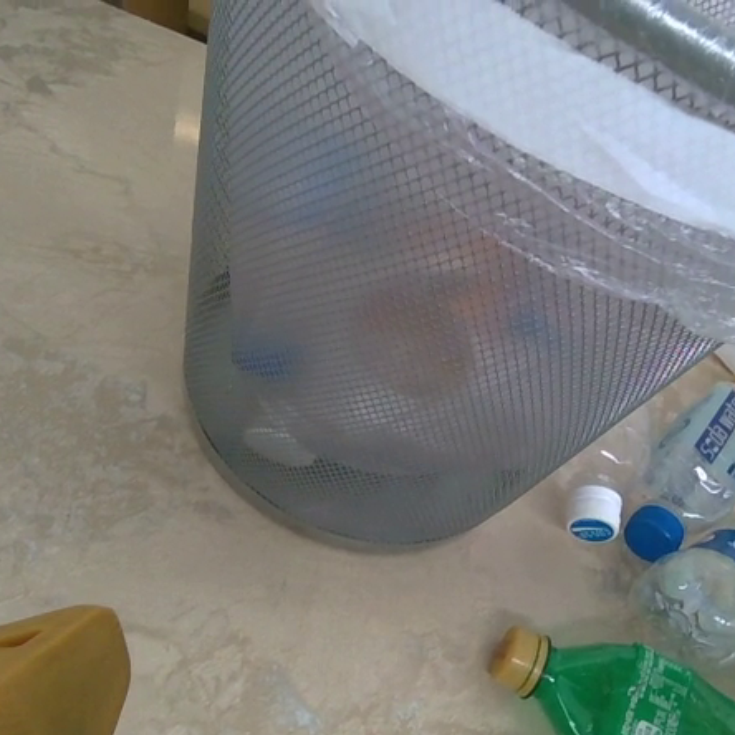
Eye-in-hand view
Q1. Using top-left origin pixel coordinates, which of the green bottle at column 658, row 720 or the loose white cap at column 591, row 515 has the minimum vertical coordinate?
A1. the loose white cap

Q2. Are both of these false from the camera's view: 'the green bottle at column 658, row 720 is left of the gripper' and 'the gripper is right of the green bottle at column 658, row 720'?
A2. yes

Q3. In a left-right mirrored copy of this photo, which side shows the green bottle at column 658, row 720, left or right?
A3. left

